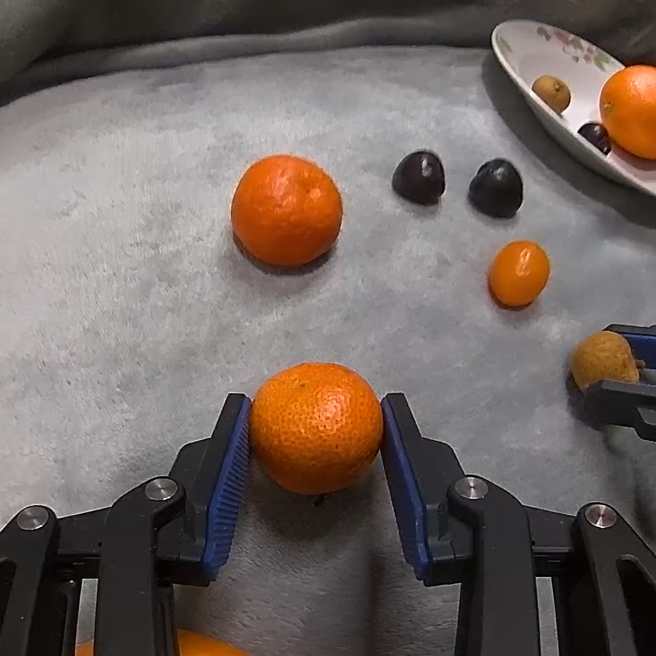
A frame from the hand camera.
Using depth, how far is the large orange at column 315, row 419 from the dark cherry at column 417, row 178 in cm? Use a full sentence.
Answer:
Measured point to point, the large orange at column 315, row 419 and the dark cherry at column 417, row 178 are 11.7 centimetres apart.
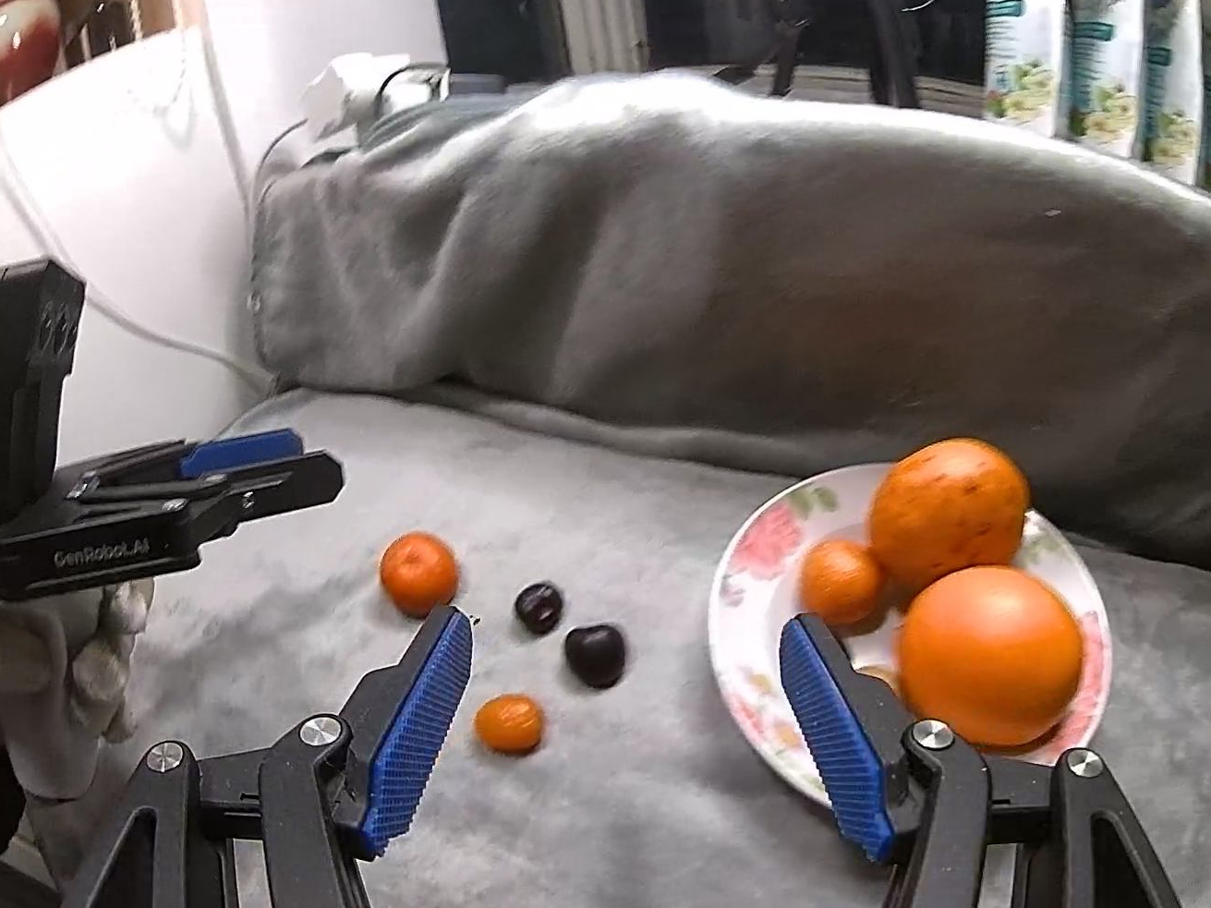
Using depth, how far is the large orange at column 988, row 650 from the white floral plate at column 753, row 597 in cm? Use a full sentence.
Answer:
Measured point to point, the large orange at column 988, row 650 and the white floral plate at column 753, row 597 are 10.0 centimetres apart.
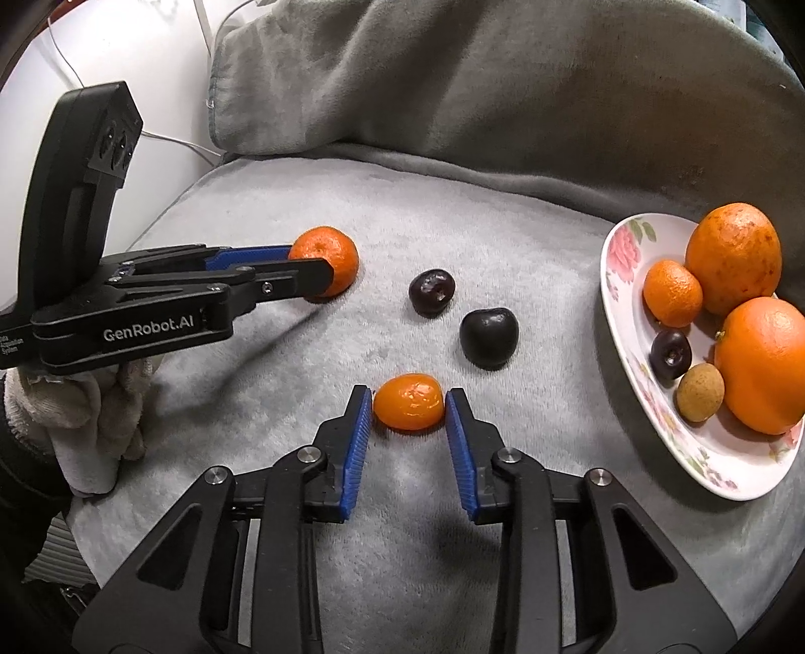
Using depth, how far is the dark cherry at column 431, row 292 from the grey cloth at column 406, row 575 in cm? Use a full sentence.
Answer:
Measured point to point, the dark cherry at column 431, row 292 and the grey cloth at column 406, row 575 are 12.6 centimetres apart.
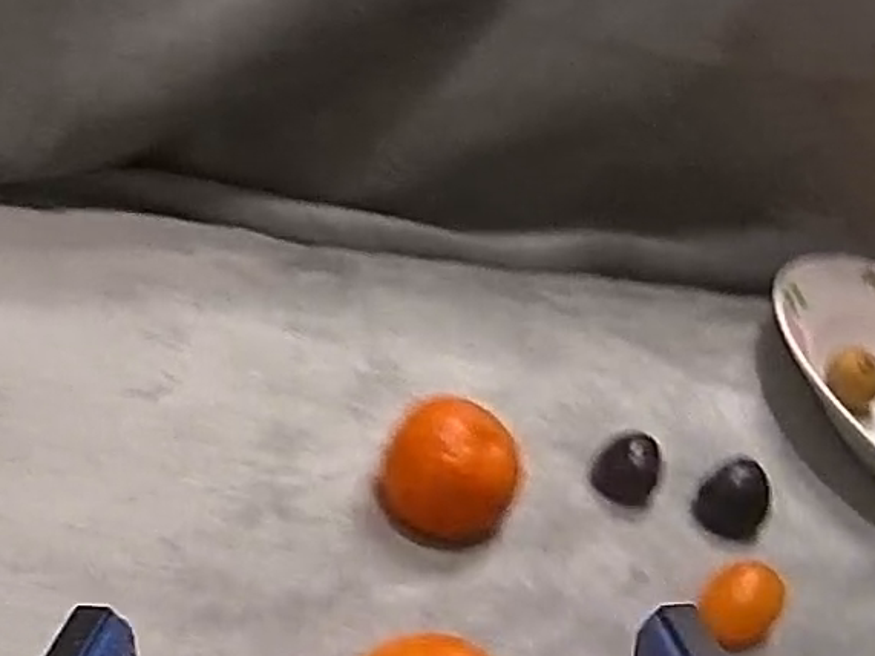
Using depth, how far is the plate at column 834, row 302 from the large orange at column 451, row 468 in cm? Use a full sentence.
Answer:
Measured point to point, the plate at column 834, row 302 and the large orange at column 451, row 468 are 24.4 centimetres apart.
